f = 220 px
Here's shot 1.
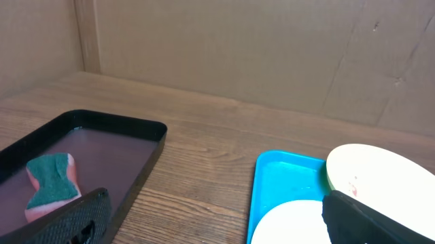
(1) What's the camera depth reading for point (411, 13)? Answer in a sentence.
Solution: From the lens, point (411, 13) is about 464 mm away.
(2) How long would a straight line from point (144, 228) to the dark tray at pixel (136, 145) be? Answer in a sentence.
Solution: The actual distance between point (144, 228) and the dark tray at pixel (136, 145) is close to 164 mm.
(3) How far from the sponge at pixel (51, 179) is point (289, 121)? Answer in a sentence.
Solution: The real-world distance between point (289, 121) and the sponge at pixel (51, 179) is approximately 477 mm.
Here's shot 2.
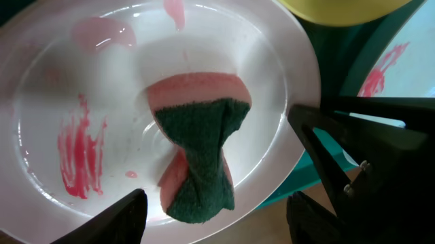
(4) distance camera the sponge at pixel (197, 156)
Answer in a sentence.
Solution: The depth of the sponge at pixel (197, 156) is 113 mm.
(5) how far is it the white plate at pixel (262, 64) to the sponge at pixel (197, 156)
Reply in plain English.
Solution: Straight-line distance, the white plate at pixel (262, 64) to the sponge at pixel (197, 156): 67 mm.
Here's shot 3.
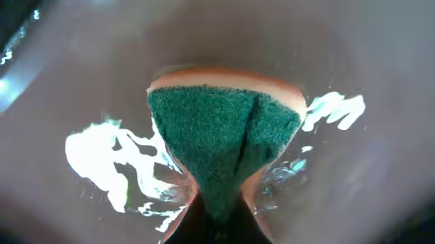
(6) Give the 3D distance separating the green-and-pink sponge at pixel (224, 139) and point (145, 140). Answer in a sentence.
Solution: distance from the green-and-pink sponge at pixel (224, 139) to point (145, 140) is roughly 38 mm
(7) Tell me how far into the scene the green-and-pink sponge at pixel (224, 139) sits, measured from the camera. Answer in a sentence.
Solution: The distance between the lens and the green-and-pink sponge at pixel (224, 139) is 80 mm.
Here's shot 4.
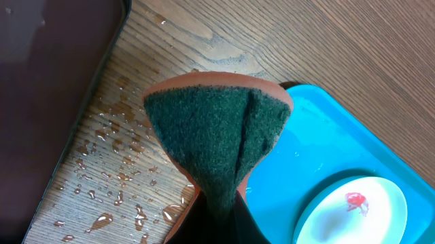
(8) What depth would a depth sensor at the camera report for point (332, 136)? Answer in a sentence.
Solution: In this image, the depth of point (332, 136) is roughly 283 mm.
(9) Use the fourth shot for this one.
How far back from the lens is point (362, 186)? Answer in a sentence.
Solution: The distance between the lens and point (362, 186) is 308 mm.
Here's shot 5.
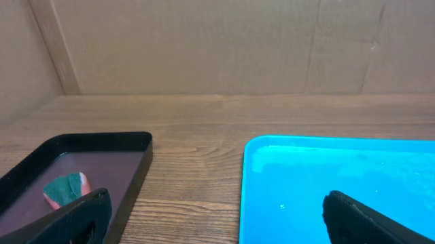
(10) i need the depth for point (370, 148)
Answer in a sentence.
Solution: Point (370, 148) sits 376 mm from the camera.
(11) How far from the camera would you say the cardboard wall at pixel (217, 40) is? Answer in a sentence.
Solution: The range from the camera to the cardboard wall at pixel (217, 40) is 566 mm.
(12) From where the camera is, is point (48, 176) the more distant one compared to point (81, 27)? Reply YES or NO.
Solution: NO
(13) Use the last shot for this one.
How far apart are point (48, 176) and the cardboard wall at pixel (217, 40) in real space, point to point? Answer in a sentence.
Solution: The distance separating point (48, 176) and the cardboard wall at pixel (217, 40) is roughly 456 mm.
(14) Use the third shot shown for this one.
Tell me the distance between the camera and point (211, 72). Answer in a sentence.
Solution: The picture puts point (211, 72) at a depth of 85 mm.
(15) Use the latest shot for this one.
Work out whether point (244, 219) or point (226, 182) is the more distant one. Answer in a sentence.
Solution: Ranking point (244, 219) and point (226, 182) by depth, the farther comes out as point (226, 182).
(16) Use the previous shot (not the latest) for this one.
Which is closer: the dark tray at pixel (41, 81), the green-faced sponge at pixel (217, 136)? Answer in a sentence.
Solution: In the depth comparison of the dark tray at pixel (41, 81) and the green-faced sponge at pixel (217, 136), the closer one is the green-faced sponge.
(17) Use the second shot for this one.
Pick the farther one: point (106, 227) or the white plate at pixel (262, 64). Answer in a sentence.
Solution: Comparing the white plate at pixel (262, 64) and point (106, 227), the more distant object is the white plate at pixel (262, 64).
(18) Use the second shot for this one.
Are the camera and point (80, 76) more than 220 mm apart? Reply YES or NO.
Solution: NO
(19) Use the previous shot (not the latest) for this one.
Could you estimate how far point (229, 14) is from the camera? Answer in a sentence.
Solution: From where the picture was taken, point (229, 14) is about 218 mm away.
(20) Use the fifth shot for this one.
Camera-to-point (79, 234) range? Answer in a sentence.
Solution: Point (79, 234) sits 75 mm from the camera.
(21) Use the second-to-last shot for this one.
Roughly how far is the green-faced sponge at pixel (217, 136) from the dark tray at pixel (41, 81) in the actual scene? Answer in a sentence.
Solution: The Euclidean distance from the green-faced sponge at pixel (217, 136) to the dark tray at pixel (41, 81) measures 195 mm.
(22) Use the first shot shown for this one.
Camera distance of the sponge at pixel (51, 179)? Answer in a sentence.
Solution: The distance between the lens and the sponge at pixel (51, 179) is 267 mm.
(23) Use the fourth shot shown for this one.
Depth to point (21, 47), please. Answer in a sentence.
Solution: The camera sees point (21, 47) at a depth of 179 mm.
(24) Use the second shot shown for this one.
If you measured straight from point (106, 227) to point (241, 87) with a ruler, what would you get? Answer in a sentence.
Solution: From point (106, 227) to point (241, 87) it is 90 mm.
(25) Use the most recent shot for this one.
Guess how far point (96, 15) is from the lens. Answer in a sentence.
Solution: The depth at point (96, 15) is 566 mm.
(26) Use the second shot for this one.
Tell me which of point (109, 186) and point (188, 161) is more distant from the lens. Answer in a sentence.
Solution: Between point (188, 161) and point (109, 186), the one that lies farther from the camera is point (109, 186).
